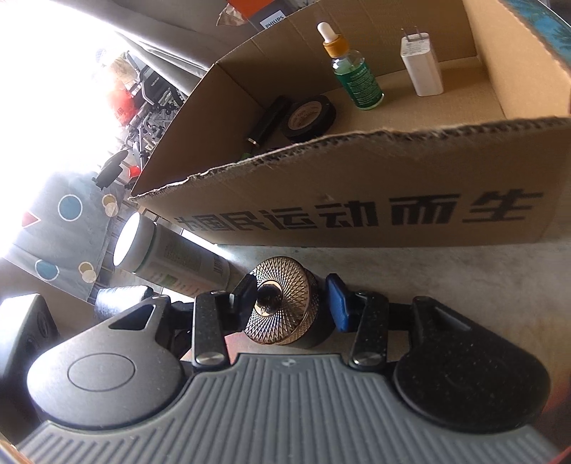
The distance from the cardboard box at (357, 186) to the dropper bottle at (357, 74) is 16.7 centimetres.
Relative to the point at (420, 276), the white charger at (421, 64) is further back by 3.1 centimetres.
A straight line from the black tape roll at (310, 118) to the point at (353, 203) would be 20.0 centimetres long.
